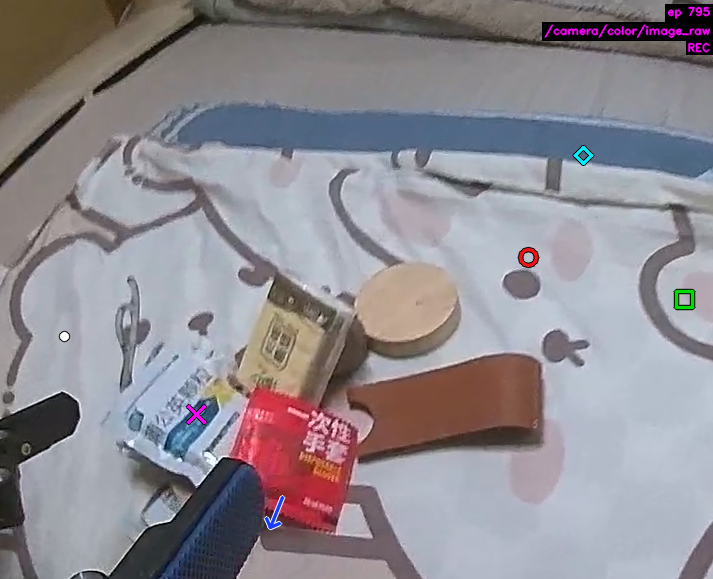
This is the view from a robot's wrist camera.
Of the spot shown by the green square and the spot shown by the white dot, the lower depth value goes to the spot shown by the green square.
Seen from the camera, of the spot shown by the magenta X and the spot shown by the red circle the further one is the spot shown by the red circle.
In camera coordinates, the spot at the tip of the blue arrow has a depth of 272 mm.
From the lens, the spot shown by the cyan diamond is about 409 mm away.
